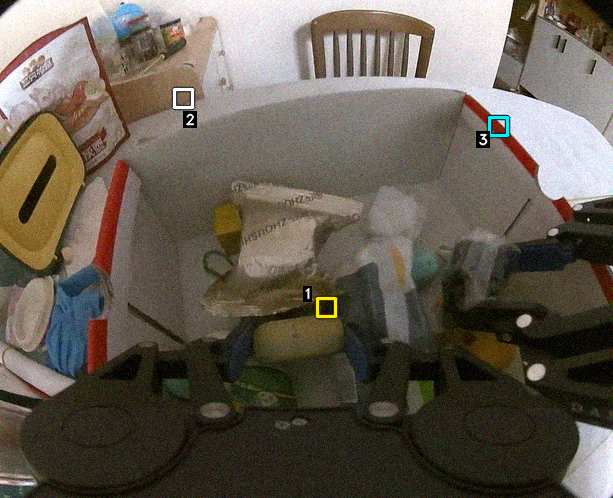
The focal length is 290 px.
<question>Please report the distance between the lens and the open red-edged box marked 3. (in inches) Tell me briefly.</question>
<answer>Looks like 6.2 inches.</answer>
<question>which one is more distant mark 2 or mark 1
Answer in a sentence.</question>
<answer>It's mark 2.</answer>
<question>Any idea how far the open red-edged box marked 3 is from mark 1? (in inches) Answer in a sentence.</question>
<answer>That's roughly 7.3 inches.</answer>
